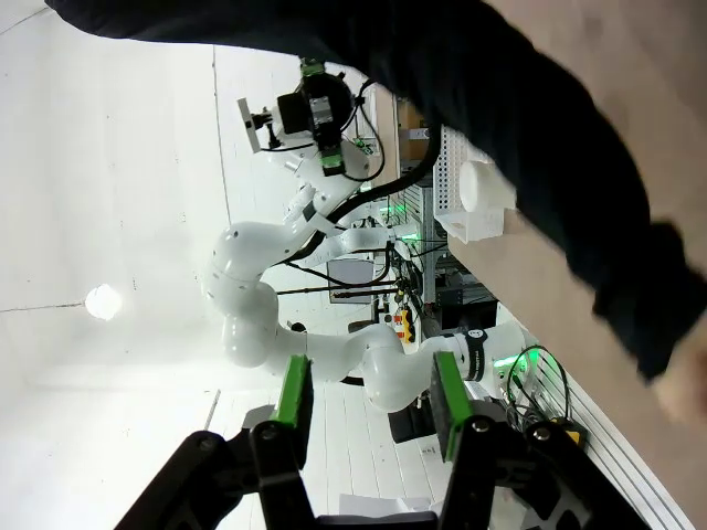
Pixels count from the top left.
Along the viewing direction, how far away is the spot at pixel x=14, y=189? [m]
The camera is 3.491m from the spot at pixel x=14, y=189.

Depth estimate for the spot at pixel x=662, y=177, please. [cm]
Somewhere near 29.5cm.

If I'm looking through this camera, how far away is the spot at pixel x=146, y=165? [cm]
Roughly 416.1cm.

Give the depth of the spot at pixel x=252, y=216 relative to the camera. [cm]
It's 447.6cm away.

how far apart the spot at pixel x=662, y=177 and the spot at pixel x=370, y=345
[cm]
It comes to 70.6cm.

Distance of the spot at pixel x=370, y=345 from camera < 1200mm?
Yes.

